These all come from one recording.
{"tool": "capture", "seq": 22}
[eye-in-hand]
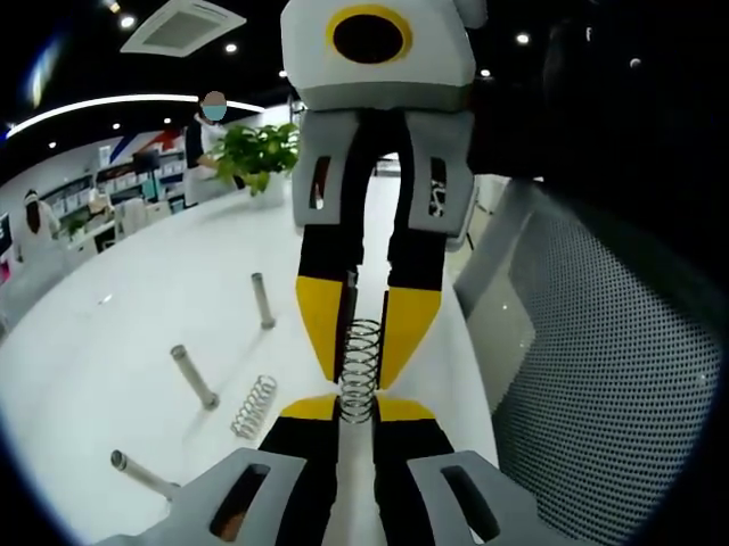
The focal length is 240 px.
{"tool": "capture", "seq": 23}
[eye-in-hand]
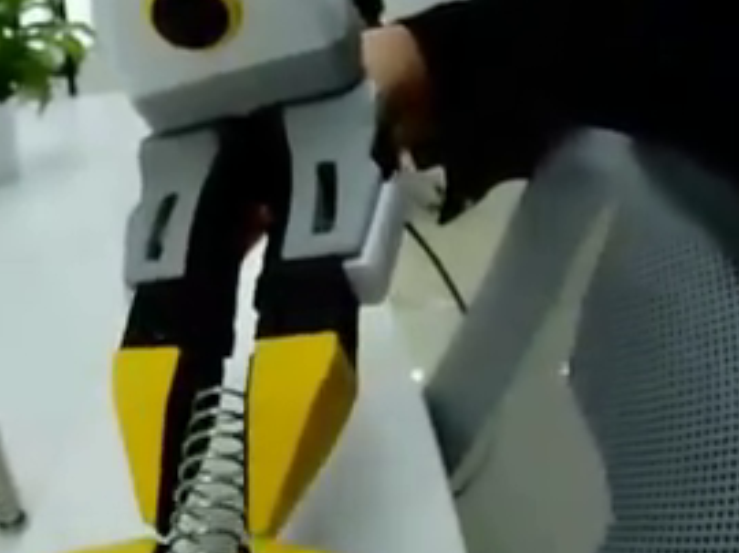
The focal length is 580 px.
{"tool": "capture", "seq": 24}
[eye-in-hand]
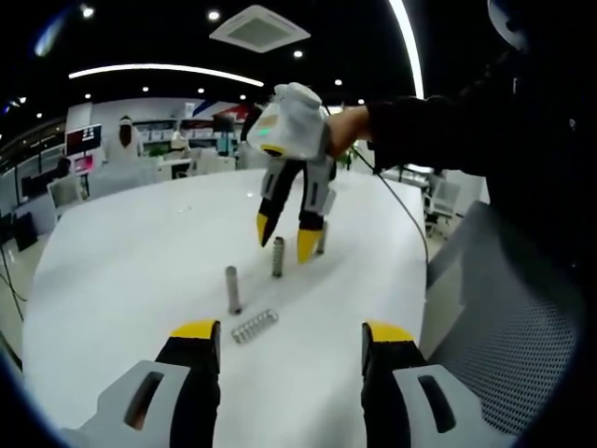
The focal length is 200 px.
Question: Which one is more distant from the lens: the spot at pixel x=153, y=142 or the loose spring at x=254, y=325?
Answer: the spot at pixel x=153, y=142

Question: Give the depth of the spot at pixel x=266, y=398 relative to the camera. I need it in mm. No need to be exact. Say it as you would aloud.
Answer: one hundred fourteen millimetres

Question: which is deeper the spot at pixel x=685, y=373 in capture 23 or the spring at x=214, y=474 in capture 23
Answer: the spot at pixel x=685, y=373 in capture 23

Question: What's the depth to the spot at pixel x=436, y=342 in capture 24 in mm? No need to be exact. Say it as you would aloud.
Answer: one hundred seventy-five millimetres

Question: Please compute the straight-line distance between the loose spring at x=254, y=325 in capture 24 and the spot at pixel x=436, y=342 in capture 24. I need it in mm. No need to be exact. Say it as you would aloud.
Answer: two hundred twenty-six millimetres

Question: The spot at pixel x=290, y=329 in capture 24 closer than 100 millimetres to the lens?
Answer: no

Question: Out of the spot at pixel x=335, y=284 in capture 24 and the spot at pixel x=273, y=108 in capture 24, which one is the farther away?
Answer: the spot at pixel x=335, y=284 in capture 24

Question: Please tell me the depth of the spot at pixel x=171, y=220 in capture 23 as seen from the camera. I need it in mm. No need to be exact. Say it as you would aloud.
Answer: one hundred sixty-nine millimetres

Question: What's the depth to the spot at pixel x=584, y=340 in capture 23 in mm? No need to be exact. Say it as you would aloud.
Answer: two hundred fifty-two millimetres

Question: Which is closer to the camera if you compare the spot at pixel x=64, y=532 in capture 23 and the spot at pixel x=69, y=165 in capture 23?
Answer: the spot at pixel x=64, y=532 in capture 23

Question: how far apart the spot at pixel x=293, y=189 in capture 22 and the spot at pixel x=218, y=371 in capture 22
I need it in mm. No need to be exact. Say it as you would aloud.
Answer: one hundred sixty-nine millimetres

